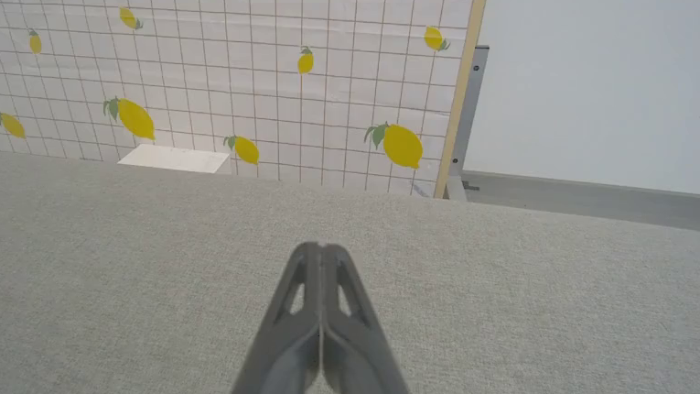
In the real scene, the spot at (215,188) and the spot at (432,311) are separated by 24.2 cm, point to point.
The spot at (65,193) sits 40.1 cm from the camera.
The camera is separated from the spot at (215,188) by 43.4 cm.
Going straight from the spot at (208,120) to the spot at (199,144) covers 6.4 cm.
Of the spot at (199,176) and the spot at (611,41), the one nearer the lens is the spot at (199,176).
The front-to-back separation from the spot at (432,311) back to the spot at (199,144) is 68.5 cm.
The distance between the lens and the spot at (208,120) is 95.7 cm.
